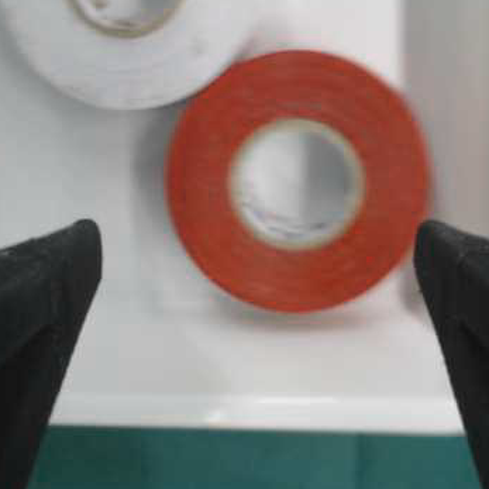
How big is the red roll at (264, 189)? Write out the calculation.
True size ≈ 7.3 cm
Endpoints: (171, 213), (425, 149)
Apparent size = √((425 - 171)² + (213 - 149)²) = 262 px
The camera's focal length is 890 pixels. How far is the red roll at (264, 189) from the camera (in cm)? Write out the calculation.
Distance from the camera = focal length · true size / apparent size = 890 · 7.3 / 262 = 24.8 cm
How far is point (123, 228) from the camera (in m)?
0.282
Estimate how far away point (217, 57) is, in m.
0.247
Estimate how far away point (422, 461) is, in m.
0.276
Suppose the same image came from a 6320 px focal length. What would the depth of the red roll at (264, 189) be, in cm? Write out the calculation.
Distance from the camera = focal length · true size / apparent size = 6320 · 7.3 / 262 = 176.1 cm
